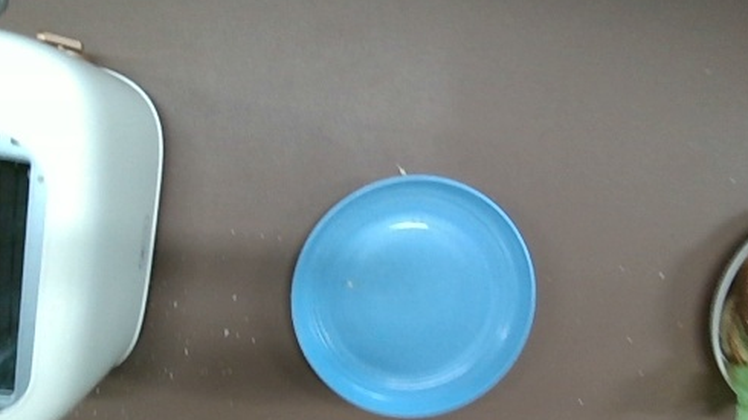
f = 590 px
Q: Give me the width of the blue plate at (x=415, y=280), please. Report lengths in centimetres.
A: About 19.8 centimeters.
Q: Which is closer to where the photo was taken from, the toaster at (x=14, y=153) or the blue plate at (x=415, y=280)?
A: The toaster.
